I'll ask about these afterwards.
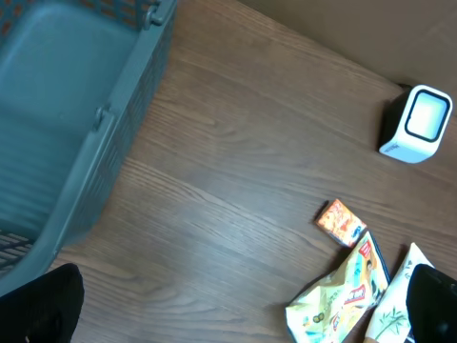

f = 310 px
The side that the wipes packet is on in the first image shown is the right.
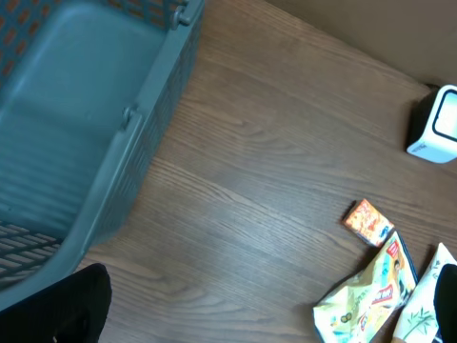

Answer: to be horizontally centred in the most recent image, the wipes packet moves left.
